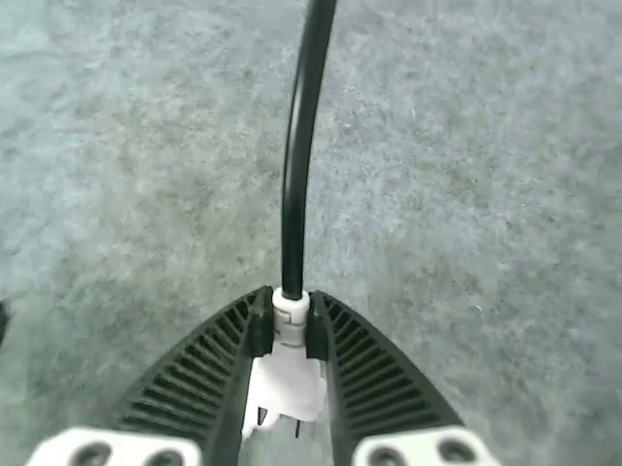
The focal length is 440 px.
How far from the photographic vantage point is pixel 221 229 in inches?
8.02

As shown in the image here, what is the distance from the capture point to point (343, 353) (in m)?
0.10

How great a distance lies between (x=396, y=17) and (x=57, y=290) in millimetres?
208

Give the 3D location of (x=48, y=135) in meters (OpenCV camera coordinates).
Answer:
(-0.137, -0.049, 0.222)

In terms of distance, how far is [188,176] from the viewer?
21.0cm

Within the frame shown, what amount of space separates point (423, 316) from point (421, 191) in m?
0.06

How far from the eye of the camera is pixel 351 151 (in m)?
0.20

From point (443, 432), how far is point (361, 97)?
16.7cm

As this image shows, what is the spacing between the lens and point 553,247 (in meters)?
0.19

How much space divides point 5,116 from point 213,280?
0.14 m

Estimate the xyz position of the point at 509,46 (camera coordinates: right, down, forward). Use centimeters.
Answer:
(8.9, -8.8, 20.7)

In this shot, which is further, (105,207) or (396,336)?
(105,207)

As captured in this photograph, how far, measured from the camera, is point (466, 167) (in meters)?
0.20

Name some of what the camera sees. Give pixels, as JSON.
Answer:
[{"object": "plug", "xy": [287, 382]}]

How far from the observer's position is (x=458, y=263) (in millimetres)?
191

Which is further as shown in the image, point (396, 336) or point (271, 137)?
point (271, 137)

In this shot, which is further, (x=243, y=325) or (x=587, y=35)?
(x=587, y=35)

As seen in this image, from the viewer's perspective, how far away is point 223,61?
220 millimetres
